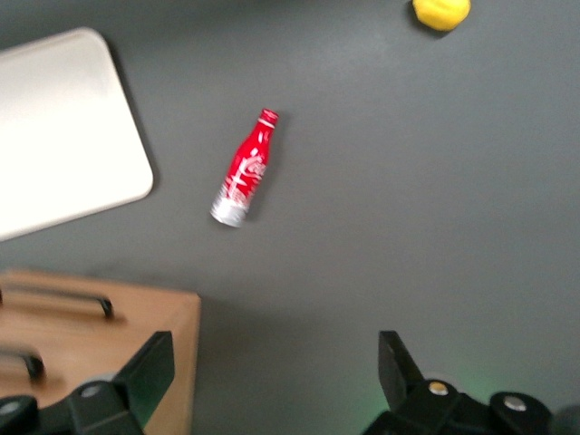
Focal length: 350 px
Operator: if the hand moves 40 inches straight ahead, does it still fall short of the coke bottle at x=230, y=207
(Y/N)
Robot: N
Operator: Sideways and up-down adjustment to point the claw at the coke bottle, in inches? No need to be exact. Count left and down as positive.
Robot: [4, -1]
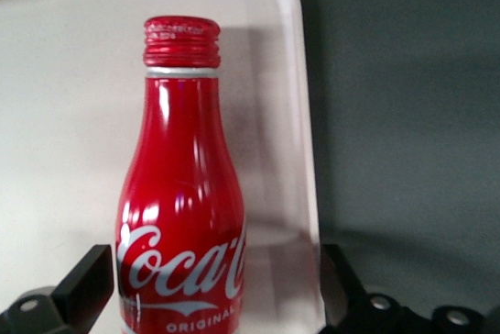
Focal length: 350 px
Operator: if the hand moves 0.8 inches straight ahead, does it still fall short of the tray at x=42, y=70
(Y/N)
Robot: Y
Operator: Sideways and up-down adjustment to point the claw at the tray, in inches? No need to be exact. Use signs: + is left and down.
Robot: [4, -3]
